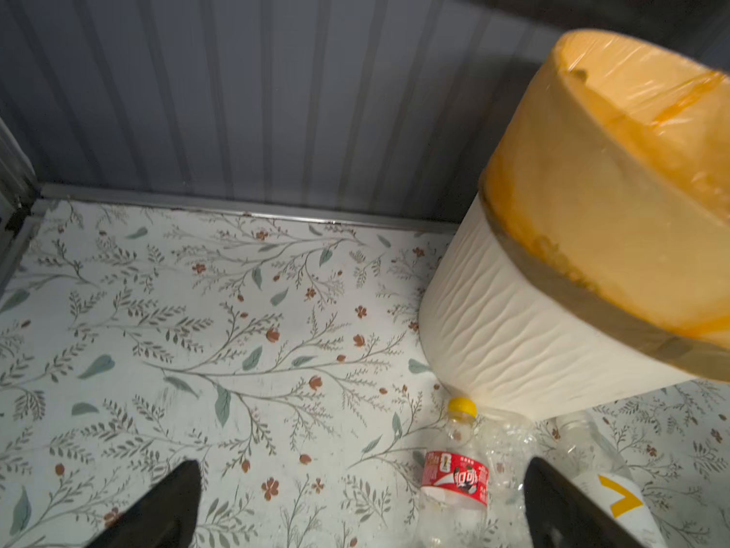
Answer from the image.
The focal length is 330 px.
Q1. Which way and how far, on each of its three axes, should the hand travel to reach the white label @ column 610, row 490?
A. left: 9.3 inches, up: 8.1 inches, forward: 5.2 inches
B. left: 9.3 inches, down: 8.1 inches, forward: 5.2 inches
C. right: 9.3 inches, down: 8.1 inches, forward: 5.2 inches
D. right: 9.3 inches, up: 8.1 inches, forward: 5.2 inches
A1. C

